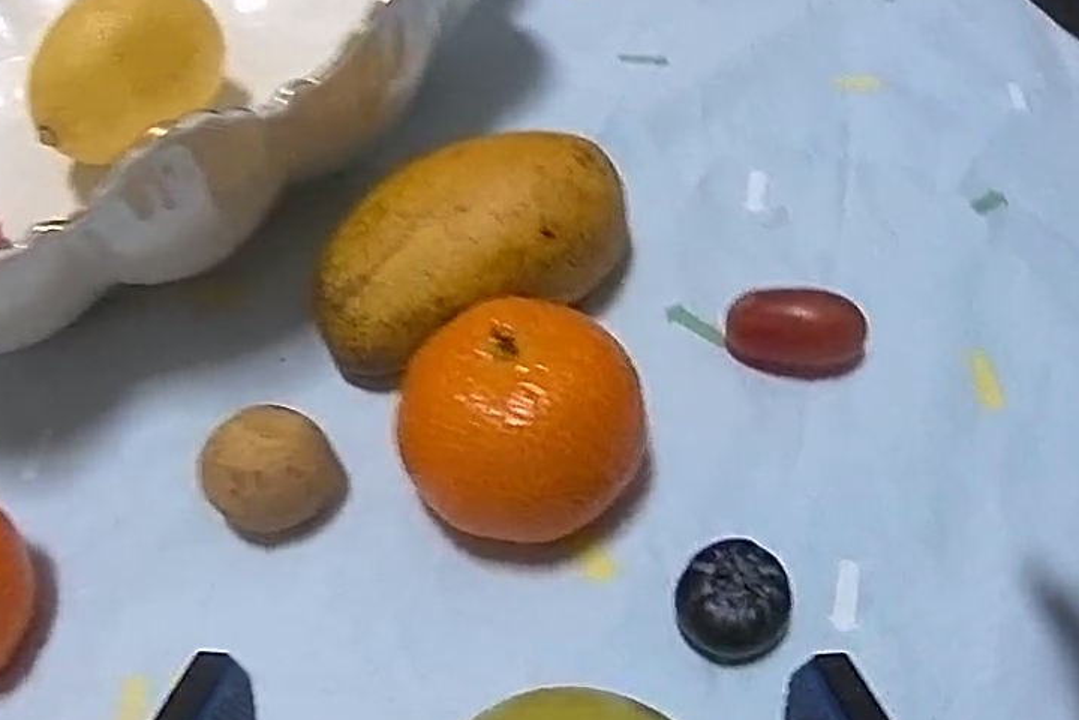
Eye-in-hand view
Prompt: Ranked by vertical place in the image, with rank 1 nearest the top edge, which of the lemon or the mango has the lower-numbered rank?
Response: the lemon

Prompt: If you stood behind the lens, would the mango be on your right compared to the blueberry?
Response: no

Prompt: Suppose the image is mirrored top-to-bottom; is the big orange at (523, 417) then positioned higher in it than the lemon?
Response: yes

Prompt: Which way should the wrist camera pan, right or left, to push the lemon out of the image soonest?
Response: right

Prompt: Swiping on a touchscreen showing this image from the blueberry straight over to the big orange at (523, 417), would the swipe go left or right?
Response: left

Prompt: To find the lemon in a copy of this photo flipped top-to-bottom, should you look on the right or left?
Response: left

